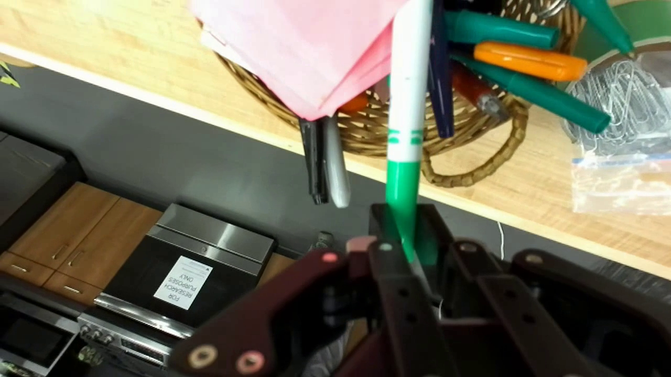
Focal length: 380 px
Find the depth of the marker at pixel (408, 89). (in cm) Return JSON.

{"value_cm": 14.2}

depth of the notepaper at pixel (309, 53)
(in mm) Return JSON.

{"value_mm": 173}

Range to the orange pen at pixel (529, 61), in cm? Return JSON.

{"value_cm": 14.7}

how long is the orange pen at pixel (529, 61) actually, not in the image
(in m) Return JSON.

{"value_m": 0.041}

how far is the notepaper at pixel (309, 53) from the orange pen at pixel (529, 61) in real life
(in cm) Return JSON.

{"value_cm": 9.1}

